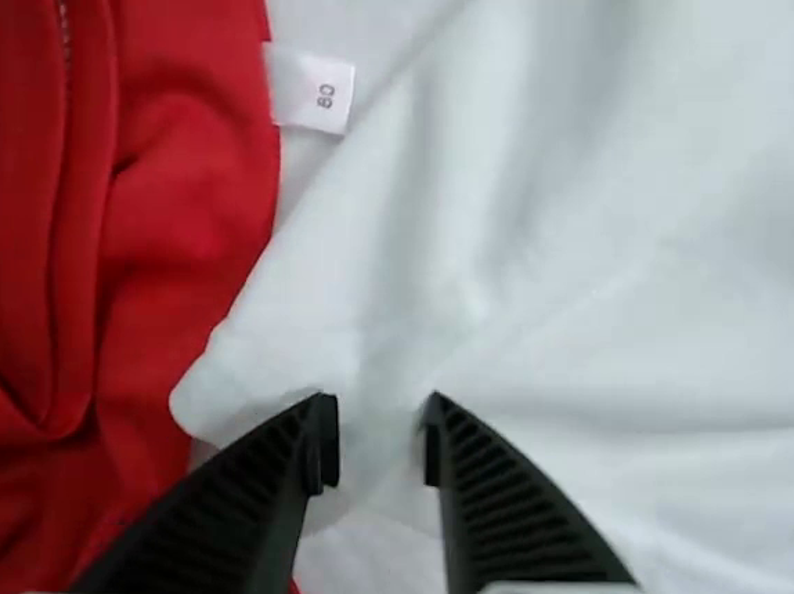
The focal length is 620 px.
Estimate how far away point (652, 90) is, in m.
0.12
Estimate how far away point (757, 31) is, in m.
0.12
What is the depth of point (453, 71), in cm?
12.1
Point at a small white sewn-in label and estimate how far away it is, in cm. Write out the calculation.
Position in the image: (310, 87)
Edges: (269, 83), (352, 95)
Apparent size = sqrt((352 - 269)^2 + (95 - 83)^2) = 84 px
Real size ≈ 1.6 cm
Depth = focal length * real size / apparent size = 620 * 1.6 / 84 = 11.8 cm
